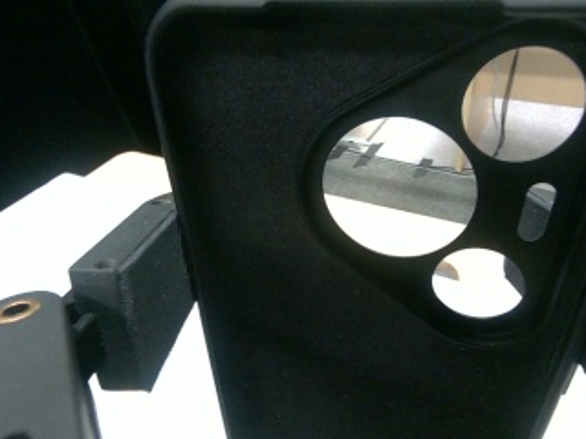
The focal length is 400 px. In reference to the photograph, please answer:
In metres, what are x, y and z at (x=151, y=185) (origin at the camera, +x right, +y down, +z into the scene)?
(-0.205, -0.049, 0.599)

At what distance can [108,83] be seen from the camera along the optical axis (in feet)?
4.682

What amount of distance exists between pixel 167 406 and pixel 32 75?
1.233m

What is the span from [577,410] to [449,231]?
20.7 centimetres

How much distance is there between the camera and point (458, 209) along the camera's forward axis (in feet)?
4.530

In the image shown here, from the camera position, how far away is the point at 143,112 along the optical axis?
1531 millimetres

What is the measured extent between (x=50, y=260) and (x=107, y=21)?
3.751ft

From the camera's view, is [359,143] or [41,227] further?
[359,143]

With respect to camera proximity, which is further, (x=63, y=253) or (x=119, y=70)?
(x=119, y=70)

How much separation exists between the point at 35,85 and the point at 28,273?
988 millimetres

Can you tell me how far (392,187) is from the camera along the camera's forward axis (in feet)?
5.068

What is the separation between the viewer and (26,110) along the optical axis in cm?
120.4

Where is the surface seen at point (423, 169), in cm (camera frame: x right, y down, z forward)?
(54.1, -20.7, 160.0)

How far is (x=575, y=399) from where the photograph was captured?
0.865 ft

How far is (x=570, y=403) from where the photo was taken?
0.860ft

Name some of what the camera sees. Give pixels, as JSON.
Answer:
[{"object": "phone case", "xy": [306, 275]}]

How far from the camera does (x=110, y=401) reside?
330 millimetres

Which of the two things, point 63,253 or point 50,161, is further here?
point 50,161
